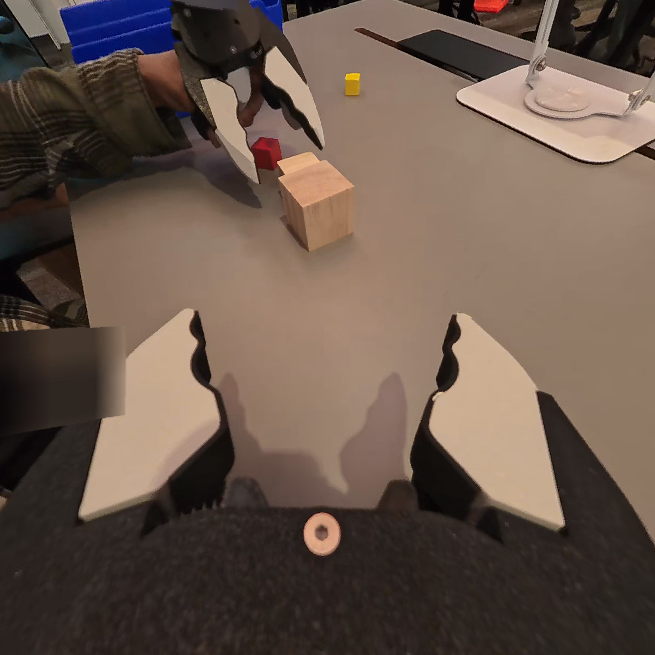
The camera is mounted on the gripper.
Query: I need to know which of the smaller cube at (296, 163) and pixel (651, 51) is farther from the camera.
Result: Farther: pixel (651, 51)
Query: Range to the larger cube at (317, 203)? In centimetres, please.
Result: The camera is 25.1 centimetres from the larger cube at (317, 203).
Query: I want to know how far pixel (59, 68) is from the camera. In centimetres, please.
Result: It's about 282.1 centimetres away.
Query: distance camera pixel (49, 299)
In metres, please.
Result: Approximately 1.254 metres.
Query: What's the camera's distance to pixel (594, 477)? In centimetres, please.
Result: Somewhere near 6.3 centimetres.
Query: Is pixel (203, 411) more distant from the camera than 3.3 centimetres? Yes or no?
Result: Yes.
